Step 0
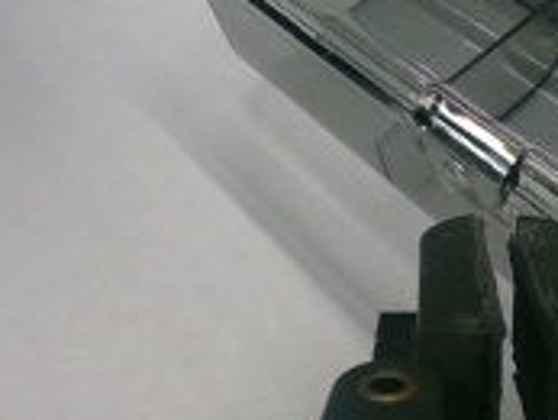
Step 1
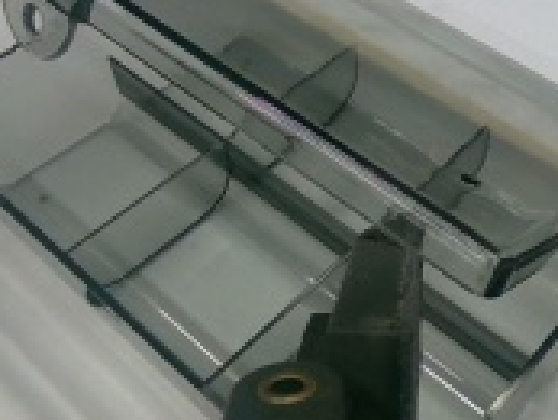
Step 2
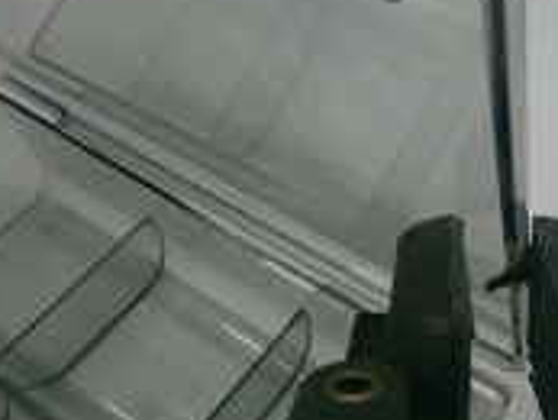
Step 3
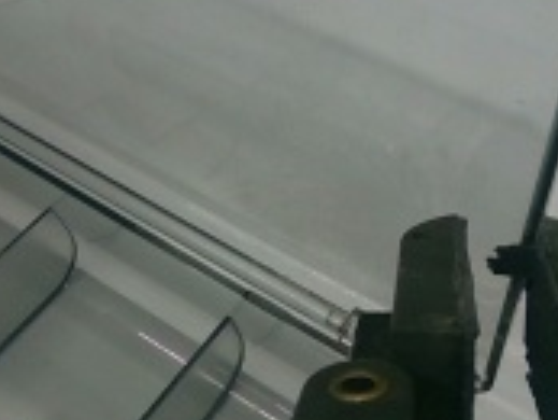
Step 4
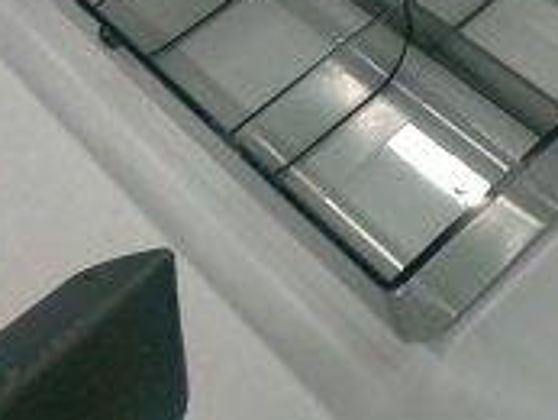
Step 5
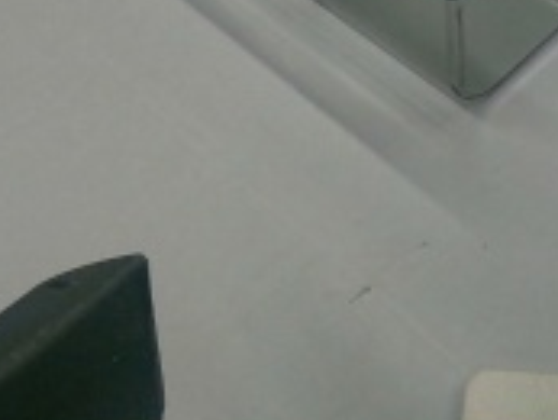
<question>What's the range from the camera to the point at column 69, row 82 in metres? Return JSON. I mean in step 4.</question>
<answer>{"estimate_m": 0.224}</answer>
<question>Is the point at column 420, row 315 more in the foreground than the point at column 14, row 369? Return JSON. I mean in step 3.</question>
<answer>{"estimate": true}</answer>
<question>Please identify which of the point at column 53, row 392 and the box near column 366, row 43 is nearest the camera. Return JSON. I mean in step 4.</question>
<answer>{"estimate": "point at column 53, row 392"}</answer>
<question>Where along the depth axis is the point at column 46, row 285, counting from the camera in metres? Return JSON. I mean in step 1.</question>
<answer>{"estimate_m": 0.235}</answer>
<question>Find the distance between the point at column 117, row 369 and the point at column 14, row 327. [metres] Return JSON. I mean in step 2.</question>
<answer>{"estimate_m": 0.039}</answer>
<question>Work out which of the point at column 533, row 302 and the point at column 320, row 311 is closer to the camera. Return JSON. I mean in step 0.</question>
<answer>{"estimate": "point at column 533, row 302"}</answer>
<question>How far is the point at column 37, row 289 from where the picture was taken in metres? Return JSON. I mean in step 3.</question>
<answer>{"estimate_m": 0.201}</answer>
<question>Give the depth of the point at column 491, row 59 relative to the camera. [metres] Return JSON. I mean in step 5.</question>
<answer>{"estimate_m": 0.170}</answer>
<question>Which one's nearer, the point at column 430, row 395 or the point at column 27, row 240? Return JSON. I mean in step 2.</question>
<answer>{"estimate": "point at column 430, row 395"}</answer>
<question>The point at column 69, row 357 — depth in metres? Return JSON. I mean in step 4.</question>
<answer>{"estimate_m": 0.073}</answer>
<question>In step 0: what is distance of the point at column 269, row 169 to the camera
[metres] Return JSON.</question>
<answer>{"estimate_m": 0.181}</answer>
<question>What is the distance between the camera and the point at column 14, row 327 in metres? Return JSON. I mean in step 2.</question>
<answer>{"estimate_m": 0.238}</answer>
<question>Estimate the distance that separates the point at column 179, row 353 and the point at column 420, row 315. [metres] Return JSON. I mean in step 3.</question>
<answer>{"estimate_m": 0.125}</answer>
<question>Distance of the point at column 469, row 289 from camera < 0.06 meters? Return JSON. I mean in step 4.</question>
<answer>{"estimate": false}</answer>
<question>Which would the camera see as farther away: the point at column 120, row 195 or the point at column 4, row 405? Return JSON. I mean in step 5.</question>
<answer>{"estimate": "point at column 120, row 195"}</answer>
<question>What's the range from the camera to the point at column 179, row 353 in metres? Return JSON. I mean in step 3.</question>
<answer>{"estimate_m": 0.190}</answer>
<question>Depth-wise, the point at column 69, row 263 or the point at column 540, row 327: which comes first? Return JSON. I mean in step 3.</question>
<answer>{"estimate": "point at column 540, row 327"}</answer>
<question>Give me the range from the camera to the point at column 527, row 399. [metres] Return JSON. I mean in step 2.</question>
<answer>{"estimate_m": 0.187}</answer>
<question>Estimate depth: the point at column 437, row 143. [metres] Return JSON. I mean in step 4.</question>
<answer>{"estimate_m": 0.180}</answer>
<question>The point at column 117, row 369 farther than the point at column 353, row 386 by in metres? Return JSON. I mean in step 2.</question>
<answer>{"estimate_m": 0.149}</answer>
